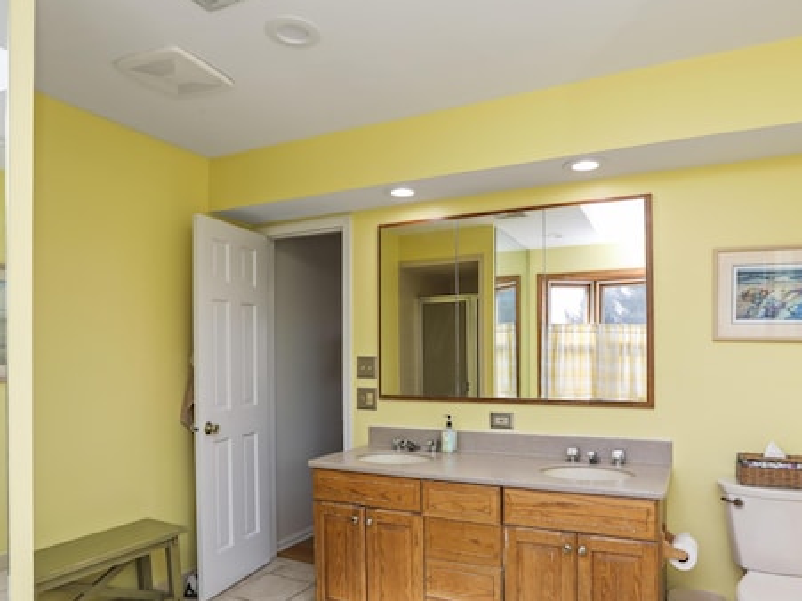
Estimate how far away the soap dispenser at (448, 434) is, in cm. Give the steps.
Edges: (449, 414), (448, 453)
True span ≈ 21.1 cm
Apparent span = √((449 − 448)² + (453 − 414)²) = 39 px
Focal length ≈ 540 px
Distance from the camera = focal length × true span / apparent span = 540 × 21.1 / 39 = 292.2 cm
